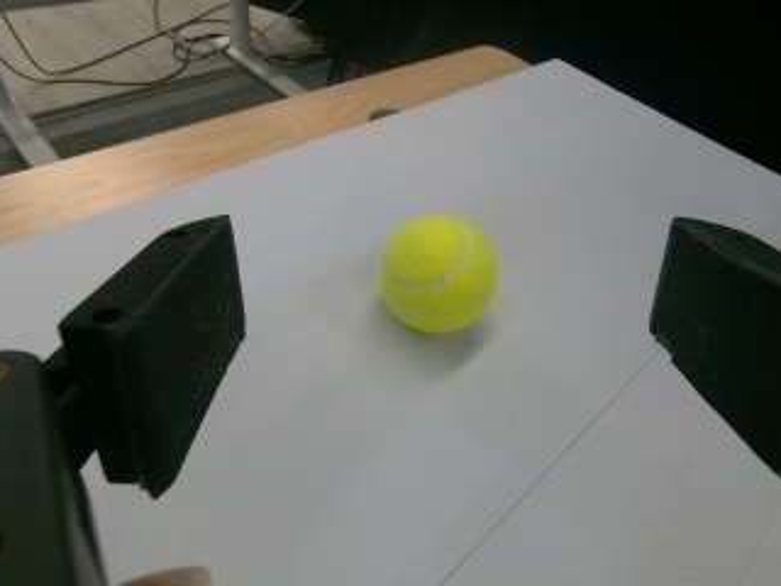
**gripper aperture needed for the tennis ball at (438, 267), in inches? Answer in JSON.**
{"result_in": 2.5}

